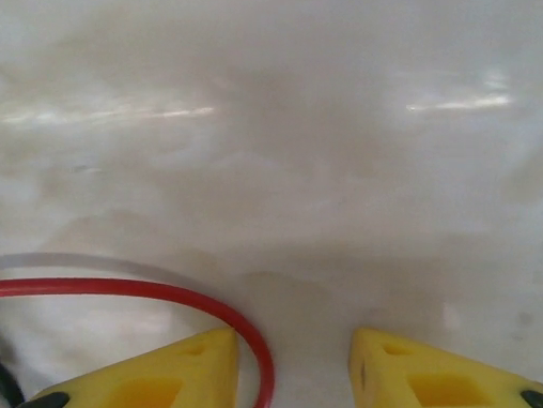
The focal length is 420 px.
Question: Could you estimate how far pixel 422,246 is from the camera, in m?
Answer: Pixel 422,246 sits about 0.085 m away.

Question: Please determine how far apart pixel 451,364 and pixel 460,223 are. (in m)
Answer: That's roughly 0.027 m.

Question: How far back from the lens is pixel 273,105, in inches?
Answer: 3.1 in.

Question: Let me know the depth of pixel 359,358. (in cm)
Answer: Pixel 359,358 sits about 8.7 cm away.

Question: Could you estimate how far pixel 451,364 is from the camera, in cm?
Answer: 7.2 cm from the camera.

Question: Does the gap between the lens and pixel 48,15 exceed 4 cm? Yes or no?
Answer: yes

